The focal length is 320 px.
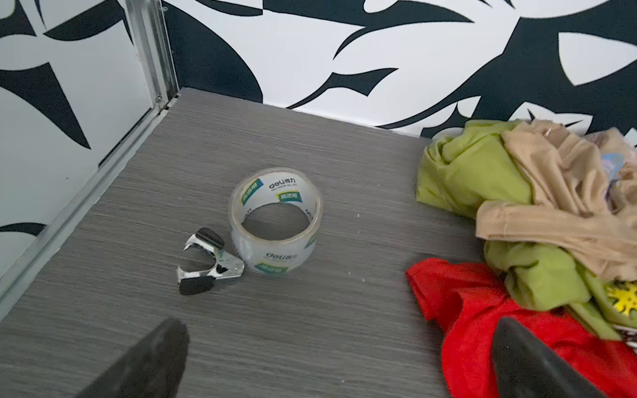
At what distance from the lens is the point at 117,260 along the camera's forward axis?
0.309 m

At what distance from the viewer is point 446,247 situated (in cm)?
35.8

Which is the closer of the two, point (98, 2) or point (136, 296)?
point (136, 296)

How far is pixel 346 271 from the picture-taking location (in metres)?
0.327

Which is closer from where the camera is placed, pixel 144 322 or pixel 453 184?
pixel 144 322

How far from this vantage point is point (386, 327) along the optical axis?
300 mm

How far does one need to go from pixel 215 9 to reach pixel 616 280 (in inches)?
20.91

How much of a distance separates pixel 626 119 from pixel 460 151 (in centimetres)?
32.4

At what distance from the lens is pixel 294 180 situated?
13.15 inches

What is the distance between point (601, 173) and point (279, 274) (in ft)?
1.103

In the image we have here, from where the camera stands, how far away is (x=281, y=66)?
45.9 cm

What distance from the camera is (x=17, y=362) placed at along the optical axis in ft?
0.849

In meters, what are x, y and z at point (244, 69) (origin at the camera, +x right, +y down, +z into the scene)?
(-0.112, -0.188, 0.474)

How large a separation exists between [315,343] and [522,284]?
17.5 cm

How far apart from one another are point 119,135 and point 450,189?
442mm

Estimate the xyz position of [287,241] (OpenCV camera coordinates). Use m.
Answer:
(-0.025, 0.032, 0.282)

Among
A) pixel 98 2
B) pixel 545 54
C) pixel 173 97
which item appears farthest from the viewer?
pixel 173 97

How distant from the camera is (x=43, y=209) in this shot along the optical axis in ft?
1.214

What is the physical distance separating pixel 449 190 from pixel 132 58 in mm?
447

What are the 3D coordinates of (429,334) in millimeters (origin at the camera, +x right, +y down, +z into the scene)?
(103, 114, 300)

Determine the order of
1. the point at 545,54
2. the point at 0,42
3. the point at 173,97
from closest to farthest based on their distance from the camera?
the point at 0,42, the point at 545,54, the point at 173,97

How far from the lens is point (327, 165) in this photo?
0.412m

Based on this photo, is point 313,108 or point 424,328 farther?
point 313,108
